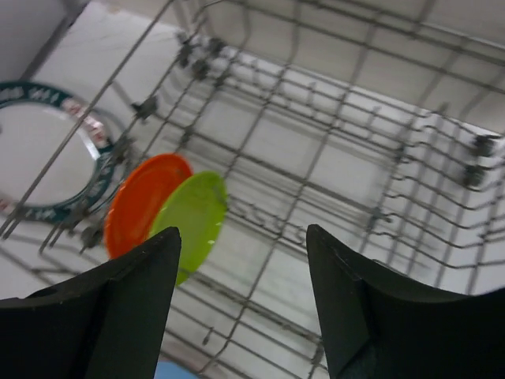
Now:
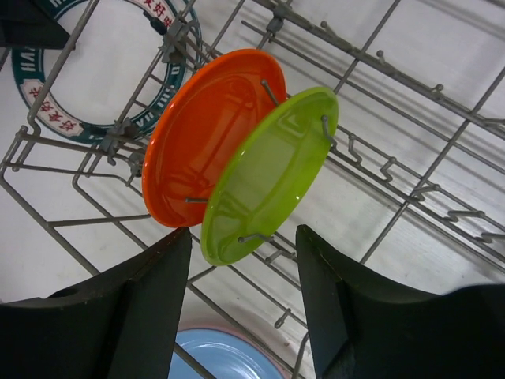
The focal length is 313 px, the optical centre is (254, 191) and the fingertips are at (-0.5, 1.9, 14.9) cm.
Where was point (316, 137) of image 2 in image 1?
[215, 202]
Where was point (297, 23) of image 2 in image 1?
[199, 137]
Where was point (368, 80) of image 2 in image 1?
[246, 167]
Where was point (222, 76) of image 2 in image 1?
[153, 169]
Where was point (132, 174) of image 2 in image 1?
[84, 246]
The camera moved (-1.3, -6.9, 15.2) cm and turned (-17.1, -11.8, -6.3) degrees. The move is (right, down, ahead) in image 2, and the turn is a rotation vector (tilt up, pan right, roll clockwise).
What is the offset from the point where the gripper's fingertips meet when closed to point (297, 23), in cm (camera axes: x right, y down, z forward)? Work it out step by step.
In image 1: (199, 137)
Lens distortion: small
With the camera's turn undone = (199, 137) rotated by (17.1, 11.8, 6.3) degrees = (274, 31)
Parallax in x = 274 - 297 = -23 px
Pixels from centre = 274 - 254 = 20 px
Depth = (focal length · move right - pixels from centre · move ahead) / parallax = (313 · (-1.3) - 20 · 15.2) / (-23) = (-406.9 - 304) / (-23) = -710.9 / (-23) = 30.9 cm
Right of the camera ≈ 4.4 cm
Down from the camera ≈ -16.8 cm
Offset = (right, down, depth) - fingertips = (4.4, -16.8, 30.9) - (-0.5, 1.9, 14.9) = (4.9, -18.7, 16.0) cm
Would closing now pinch that exact spot? no
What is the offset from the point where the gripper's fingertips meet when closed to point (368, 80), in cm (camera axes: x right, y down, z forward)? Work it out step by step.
In image 1: (246, 167)
Lens distortion: small
With the camera's turn undone = (246, 167) rotated by (17.1, 11.8, 6.3) degrees = (322, 69)
Parallax in x = 322 - 368 = -46 px
Pixels from centre = 322 - 254 = 68 px
Depth = (focal length · move right - pixels from centre · move ahead) / parallax = (313 · (-1.3) - 68 · 15.2) / (-46) = (-406.9 - 1033.6) / (-46) = -1440.5 / (-46) = 31.3 cm
Right of the camera ≈ 11.6 cm
Down from the camera ≈ -11.2 cm
Offset = (right, down, depth) - fingertips = (11.6, -11.2, 31.3) - (-0.5, 1.9, 14.9) = (12.1, -13.1, 16.4) cm
Would closing now pinch that exact spot? no
